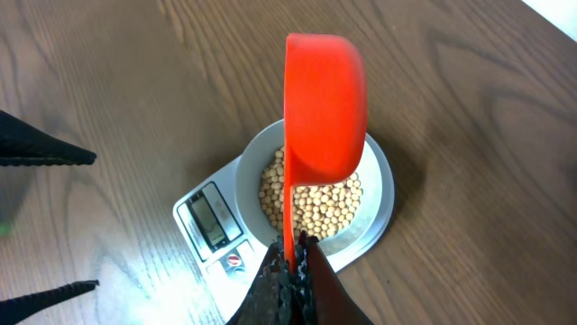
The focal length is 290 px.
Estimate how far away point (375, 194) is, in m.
0.230
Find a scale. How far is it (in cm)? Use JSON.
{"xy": [229, 252], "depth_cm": 29.8}
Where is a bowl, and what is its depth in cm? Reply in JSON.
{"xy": [257, 157], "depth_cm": 26.3}
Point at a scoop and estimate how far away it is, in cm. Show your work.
Position in the image: (325, 82)
Opposite edges: (285, 153), (361, 153)
Apparent size = 361 - 285 = 76 px
Real size ≈ 2.6 cm
Depth = focal length * real size / apparent size = 290 * 2.6 / 76 = 9.9 cm
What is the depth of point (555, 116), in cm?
29.2
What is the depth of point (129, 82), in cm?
39.4
